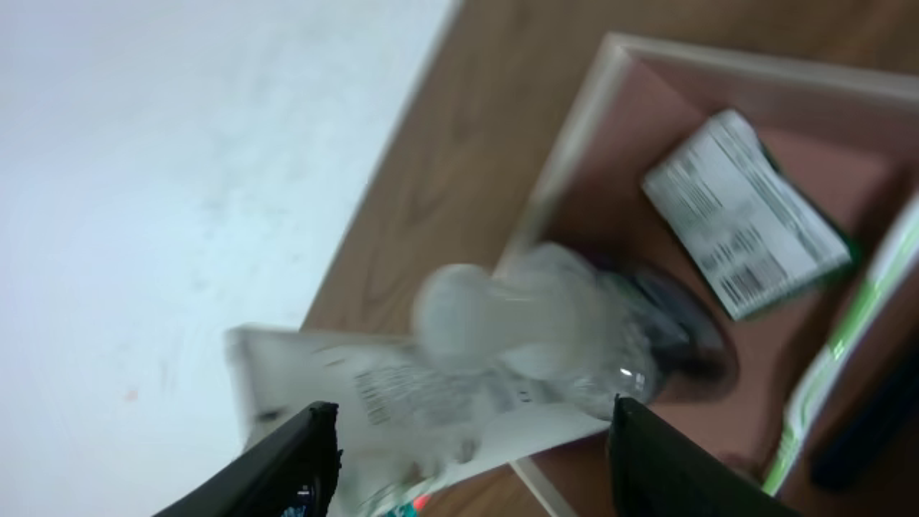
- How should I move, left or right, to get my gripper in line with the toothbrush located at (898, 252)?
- Right.
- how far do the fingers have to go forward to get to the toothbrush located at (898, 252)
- 0.099 m.
